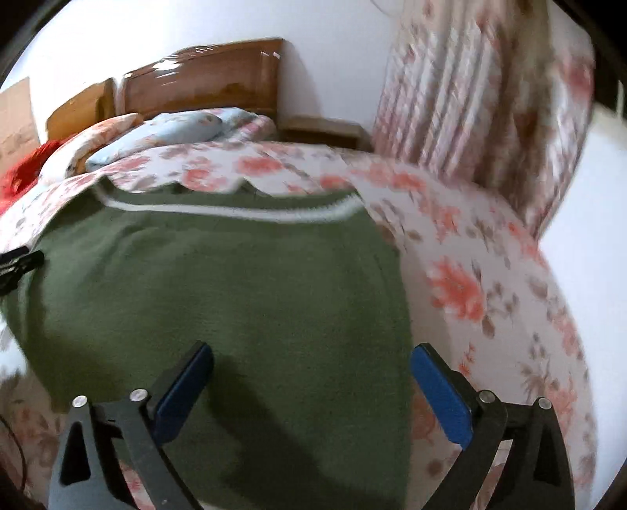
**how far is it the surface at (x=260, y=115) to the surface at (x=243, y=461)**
1.715m.

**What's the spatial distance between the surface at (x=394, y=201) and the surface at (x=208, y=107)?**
1.687m.

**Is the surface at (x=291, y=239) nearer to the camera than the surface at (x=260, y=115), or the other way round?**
The surface at (x=291, y=239).

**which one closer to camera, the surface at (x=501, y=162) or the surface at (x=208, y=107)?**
The surface at (x=501, y=162).

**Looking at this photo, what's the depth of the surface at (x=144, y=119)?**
1.289m.

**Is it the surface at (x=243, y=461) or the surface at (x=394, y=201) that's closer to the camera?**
The surface at (x=243, y=461).

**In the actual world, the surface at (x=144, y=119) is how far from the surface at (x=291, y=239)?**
2.118m.

